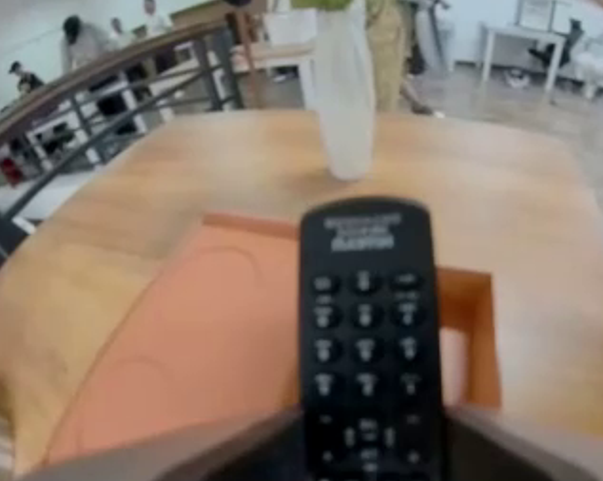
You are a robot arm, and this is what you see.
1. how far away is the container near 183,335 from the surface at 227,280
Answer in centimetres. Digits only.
5.1
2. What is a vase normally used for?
It is normally used for holding flowers or other plants.
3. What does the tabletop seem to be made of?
It seems to be made of light-coloured wood.
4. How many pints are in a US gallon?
There are 8 US pints in a US gallon.
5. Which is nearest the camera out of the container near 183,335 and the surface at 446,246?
container near 183,335
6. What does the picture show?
A gripper holds a black handset with a keypad above a wooden table with an orange box and a white vase, with people in the background.
